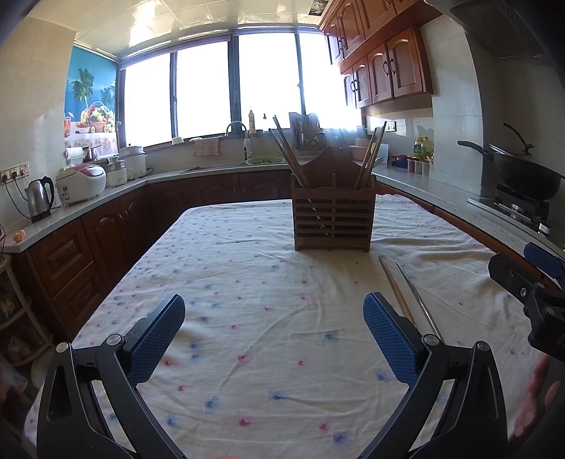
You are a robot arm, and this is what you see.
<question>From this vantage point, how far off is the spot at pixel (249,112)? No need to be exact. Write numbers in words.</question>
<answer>one hundred seventy-four centimetres</answer>
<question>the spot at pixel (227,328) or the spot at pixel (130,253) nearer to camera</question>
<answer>the spot at pixel (227,328)</answer>
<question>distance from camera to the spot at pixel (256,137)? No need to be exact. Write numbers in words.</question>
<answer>one hundred eighty-two centimetres</answer>
